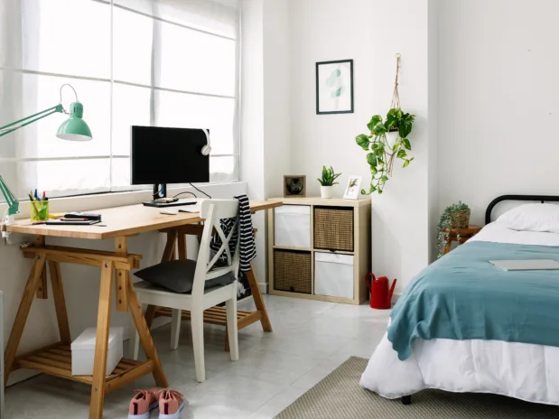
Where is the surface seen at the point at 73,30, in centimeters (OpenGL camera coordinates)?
(-115, 100, -338)

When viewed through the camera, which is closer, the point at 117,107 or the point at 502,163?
the point at 117,107

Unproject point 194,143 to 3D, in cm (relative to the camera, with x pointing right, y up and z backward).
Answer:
(-54, 42, -385)

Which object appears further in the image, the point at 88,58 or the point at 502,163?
the point at 502,163

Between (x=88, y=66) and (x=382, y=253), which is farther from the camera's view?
(x=382, y=253)

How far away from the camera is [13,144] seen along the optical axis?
3083 mm

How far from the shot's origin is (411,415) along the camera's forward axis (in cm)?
261

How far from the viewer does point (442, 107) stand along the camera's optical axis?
467cm

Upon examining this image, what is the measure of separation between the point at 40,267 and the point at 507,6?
3640 mm

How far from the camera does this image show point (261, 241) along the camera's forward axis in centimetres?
491

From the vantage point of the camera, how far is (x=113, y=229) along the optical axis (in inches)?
102

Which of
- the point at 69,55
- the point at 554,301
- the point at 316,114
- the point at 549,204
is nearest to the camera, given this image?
the point at 554,301

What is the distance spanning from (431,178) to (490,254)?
134 cm

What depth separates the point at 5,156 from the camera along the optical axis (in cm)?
305

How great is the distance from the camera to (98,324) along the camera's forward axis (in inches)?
106

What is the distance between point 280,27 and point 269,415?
3425mm

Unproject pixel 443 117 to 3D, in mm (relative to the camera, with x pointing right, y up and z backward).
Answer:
(1267, 707, -4671)

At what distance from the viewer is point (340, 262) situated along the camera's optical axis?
4608 millimetres

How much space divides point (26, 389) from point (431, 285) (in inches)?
78.9

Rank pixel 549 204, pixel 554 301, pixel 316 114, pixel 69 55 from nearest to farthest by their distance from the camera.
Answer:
pixel 554 301, pixel 69 55, pixel 549 204, pixel 316 114

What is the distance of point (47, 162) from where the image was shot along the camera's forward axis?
329 cm

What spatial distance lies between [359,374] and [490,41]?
9.06ft

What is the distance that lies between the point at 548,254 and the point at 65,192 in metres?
2.64
